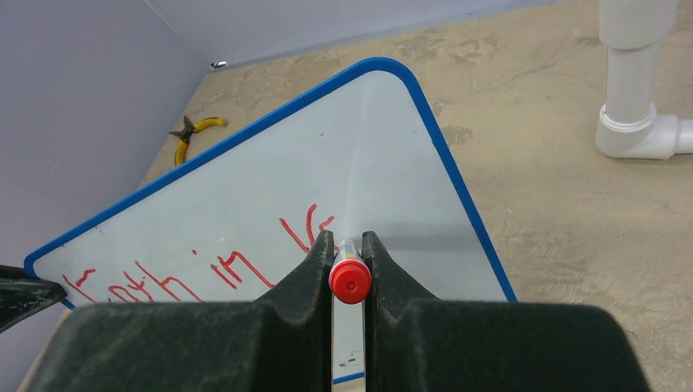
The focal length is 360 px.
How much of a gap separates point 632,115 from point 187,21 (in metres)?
0.738

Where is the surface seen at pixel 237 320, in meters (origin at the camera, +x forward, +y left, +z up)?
(0.037, 0.012, -0.012)

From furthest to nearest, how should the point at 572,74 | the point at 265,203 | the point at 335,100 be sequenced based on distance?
the point at 572,74
the point at 265,203
the point at 335,100

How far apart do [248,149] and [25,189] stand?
0.572 m

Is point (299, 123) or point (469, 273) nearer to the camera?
point (299, 123)

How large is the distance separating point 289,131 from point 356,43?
418mm

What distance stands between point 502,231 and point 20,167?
680 mm

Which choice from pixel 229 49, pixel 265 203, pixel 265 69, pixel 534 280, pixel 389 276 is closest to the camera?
pixel 389 276

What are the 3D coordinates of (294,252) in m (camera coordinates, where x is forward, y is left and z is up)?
(0.218, 0.036, -0.032)

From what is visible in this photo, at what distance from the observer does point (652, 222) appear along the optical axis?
0.256 m

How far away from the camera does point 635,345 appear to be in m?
0.228

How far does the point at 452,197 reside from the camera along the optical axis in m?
0.189

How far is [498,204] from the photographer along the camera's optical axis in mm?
318

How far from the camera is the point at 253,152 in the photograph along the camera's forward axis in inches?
7.31

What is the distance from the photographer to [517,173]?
322mm

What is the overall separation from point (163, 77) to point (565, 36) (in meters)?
0.695

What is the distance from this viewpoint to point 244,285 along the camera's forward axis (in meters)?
0.236

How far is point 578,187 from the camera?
11.47 inches

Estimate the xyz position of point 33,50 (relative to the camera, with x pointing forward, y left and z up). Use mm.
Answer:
(540, 493, 232)

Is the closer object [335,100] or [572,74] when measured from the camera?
[335,100]

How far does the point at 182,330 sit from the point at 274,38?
69.8cm

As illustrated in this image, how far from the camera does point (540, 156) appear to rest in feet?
1.050

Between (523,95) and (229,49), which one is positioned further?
(229,49)
